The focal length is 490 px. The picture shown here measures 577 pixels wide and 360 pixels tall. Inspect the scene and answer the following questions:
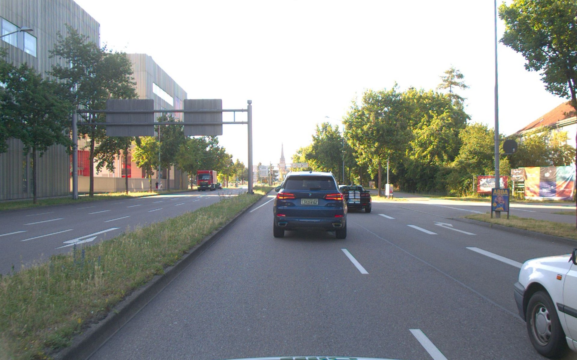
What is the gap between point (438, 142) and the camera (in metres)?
55.6

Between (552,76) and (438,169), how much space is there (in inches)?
1623

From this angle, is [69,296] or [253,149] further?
[253,149]

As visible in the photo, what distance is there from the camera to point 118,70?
4371 centimetres

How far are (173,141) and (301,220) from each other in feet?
205

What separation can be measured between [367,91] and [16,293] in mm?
41271

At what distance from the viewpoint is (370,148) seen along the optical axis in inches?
1645

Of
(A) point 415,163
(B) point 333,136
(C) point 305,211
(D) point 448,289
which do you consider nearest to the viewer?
(D) point 448,289

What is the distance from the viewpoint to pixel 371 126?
4134 cm

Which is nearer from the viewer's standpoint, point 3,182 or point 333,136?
point 3,182

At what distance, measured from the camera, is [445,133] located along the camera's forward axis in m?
52.7

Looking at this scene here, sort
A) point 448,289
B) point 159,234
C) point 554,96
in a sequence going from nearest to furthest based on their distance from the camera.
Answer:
point 448,289
point 159,234
point 554,96

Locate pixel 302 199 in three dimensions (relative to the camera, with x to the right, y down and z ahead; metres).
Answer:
(0.23, 0.52, 11.85)

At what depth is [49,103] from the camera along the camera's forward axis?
107 ft

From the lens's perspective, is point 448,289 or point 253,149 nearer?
point 448,289

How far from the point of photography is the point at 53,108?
105ft

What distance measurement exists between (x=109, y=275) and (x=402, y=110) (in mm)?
39320

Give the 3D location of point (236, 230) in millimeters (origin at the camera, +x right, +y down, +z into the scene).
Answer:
(-1706, 1544, 14579)

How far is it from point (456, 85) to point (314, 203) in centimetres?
6410

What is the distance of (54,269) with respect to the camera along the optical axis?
6.28 meters

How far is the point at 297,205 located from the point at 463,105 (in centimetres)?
6250

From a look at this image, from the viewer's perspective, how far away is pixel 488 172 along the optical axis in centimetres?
4385

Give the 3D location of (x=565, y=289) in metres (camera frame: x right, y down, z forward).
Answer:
(2.28, 0.89, 4.07)
